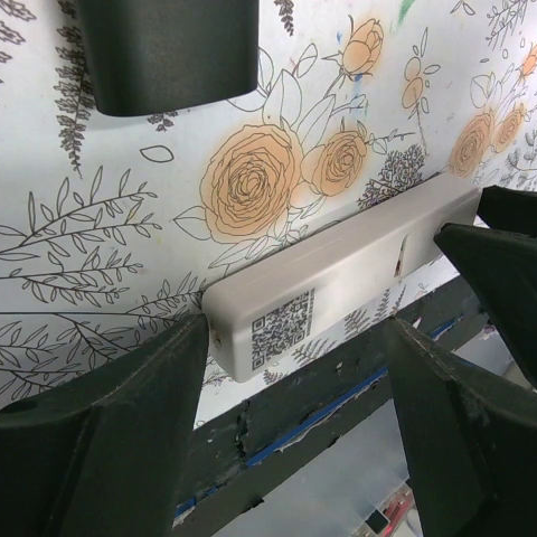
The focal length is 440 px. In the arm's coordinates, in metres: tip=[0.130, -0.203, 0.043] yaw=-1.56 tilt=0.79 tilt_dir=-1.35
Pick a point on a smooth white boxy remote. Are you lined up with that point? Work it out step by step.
Smooth white boxy remote: at (284, 299)
Going straight down, the gripper lands at: (283, 315)
Offset right in the picture ~ 0.001 m
Offset up in the picture ~ 0.007 m
Picture right, in the arm's axes = (cos(yaw), sin(yaw)) = (cos(-1.56), sin(-1.56)) = (0.011, -1.000)
Picture up, in the arm's axes = (-sin(yaw), cos(yaw)) = (1.000, 0.011)
Move = offset right * picture right + offset up * picture up = 0.001 * (0.011, -1.000) + 0.007 * (1.000, 0.011) = (0.007, -0.001) m
New position = tip + move = (0.130, -0.203) + (0.007, -0.001) = (0.137, -0.204) m
Length of the move = sqrt(0.007**2 + (-0.001)**2) = 0.007 m
Lined up (within 0.02 m)? 0.007 < 0.02, so yes
